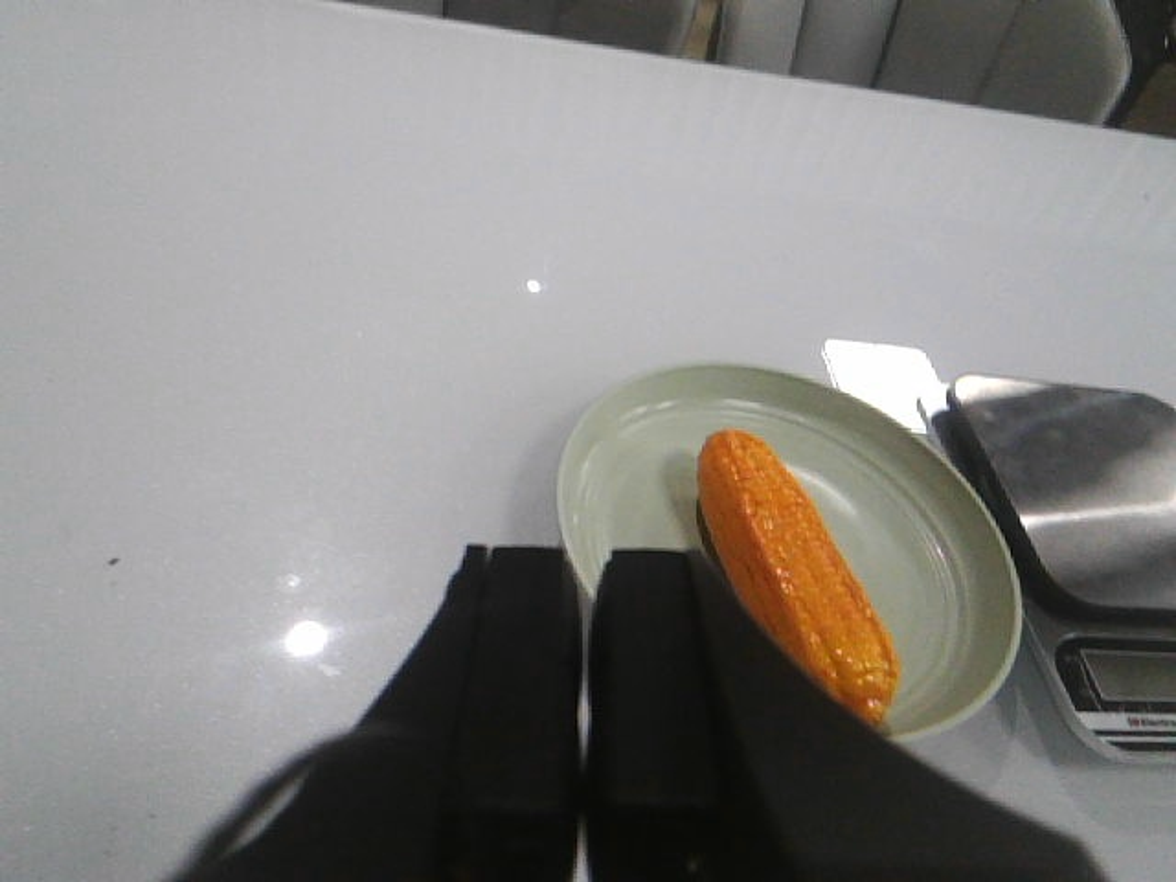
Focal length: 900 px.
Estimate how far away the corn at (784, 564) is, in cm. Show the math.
Real size ≈ 13.3 cm
Opposite edges: (711, 438), (876, 722)
Apparent size = √((876 - 711)² + (722 - 438)²) = 328 px
Depth = focal length × real size / apparent size = 900 × 13.3 / 328 = 36.5 cm
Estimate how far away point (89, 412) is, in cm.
38.7
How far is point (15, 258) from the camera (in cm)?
44.8
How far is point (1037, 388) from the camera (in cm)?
46.8
